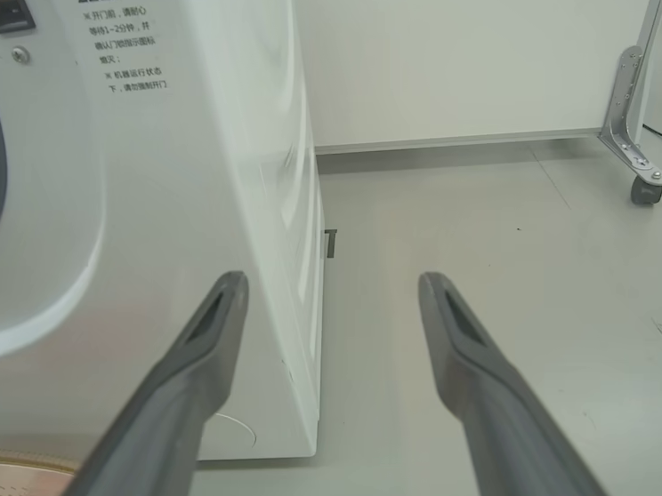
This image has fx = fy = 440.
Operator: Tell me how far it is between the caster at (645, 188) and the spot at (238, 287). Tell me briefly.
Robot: Around 87.5 cm, point to point.
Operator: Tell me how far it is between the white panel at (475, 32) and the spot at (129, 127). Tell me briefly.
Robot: Around 71.8 cm, point to point.
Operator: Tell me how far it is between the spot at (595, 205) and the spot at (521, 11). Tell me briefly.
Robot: Around 36.0 cm, point to point.
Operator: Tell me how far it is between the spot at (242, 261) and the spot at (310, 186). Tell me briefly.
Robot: Around 37.3 cm, point to point.
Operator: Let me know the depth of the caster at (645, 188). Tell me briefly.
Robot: Its depth is about 76.4 cm.
